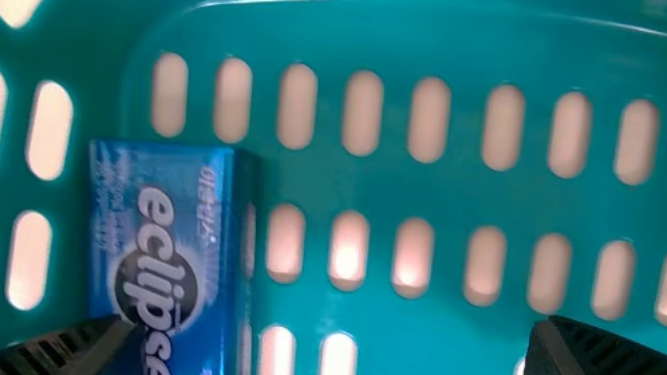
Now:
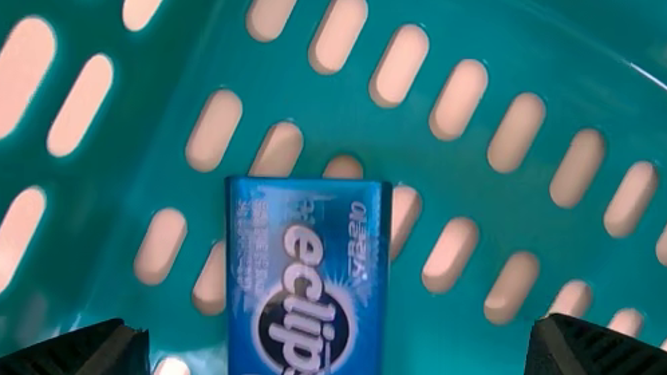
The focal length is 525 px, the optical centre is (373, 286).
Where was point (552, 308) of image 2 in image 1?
[534, 273]
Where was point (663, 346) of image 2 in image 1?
out of view
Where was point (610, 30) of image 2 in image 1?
out of view
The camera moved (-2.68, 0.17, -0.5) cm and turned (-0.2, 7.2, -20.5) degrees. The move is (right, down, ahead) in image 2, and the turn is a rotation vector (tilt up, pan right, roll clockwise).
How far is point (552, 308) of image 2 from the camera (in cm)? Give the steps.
Same point in image 1: (534, 273)
Lens distortion: small
Corrected for the turn = (534, 273) rotated by (0.2, -7.2, 20.5) degrees = (460, 316)
Shift in x = 460 - 552 = -92 px
Pixels from centre = 460 - 373 = 87 px
Depth = (focal length × move right - pixels from centre × move ahead) / shift = (525 × (-2.68) - 87 × (-0.5)) / (-92) = (-1407 - (-43.5)) / (-92) = -1363.5 / (-92) = 14.8 cm
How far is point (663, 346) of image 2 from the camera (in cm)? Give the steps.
Same point in image 1: out of view, so can't triangulate
Depth ≈ 15.2 cm
